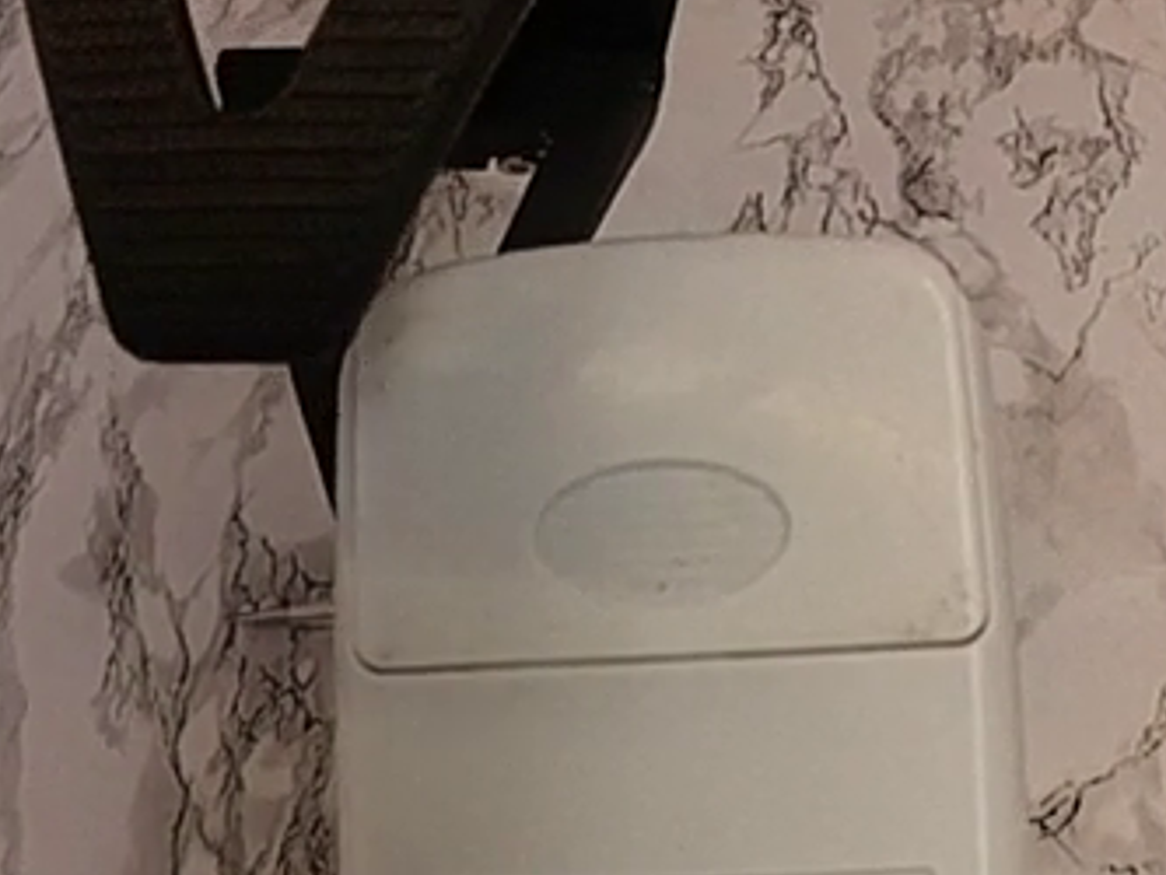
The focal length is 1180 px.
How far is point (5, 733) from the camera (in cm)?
32.2
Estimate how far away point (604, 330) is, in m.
0.090
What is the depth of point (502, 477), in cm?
8.8
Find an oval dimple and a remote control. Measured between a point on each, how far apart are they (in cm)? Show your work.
Oval dimple: at (667, 519), depth ≈ 8.7 cm
Remote control: at (667, 757), depth ≈ 8.5 cm
Offset across the image ≈ 1.7 cm
Depth offset = 8.7 − 8.5 = 0.2 cm
Straight-line distance = √(offset across the image² + depth offset²) = √(1.7² + 0.2²) = 1.7 cm
